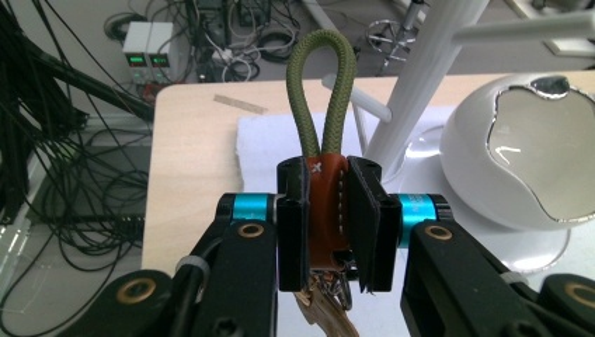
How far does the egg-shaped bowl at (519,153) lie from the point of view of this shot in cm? 29.8
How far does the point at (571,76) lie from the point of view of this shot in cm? 49.2
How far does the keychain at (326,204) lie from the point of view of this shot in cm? 9.6
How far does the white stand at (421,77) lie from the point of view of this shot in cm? 14.6
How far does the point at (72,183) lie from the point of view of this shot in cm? 90.8
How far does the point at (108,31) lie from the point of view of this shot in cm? 143.7
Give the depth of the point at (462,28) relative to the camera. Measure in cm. 12.9
